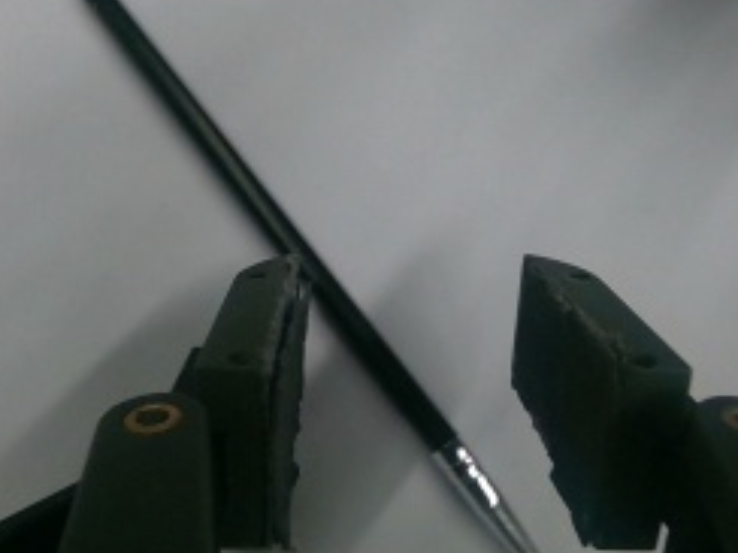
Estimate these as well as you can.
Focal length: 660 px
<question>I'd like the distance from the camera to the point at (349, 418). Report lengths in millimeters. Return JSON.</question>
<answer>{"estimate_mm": 118}</answer>
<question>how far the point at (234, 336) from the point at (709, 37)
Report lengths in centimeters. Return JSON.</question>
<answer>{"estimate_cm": 14.8}</answer>
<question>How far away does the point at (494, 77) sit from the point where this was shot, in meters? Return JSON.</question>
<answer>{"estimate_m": 0.145}</answer>
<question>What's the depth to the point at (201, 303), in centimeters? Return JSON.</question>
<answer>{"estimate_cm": 11.7}</answer>
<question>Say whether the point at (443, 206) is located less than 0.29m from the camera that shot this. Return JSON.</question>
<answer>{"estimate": true}</answer>
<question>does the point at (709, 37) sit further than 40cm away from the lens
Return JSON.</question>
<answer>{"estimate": false}</answer>
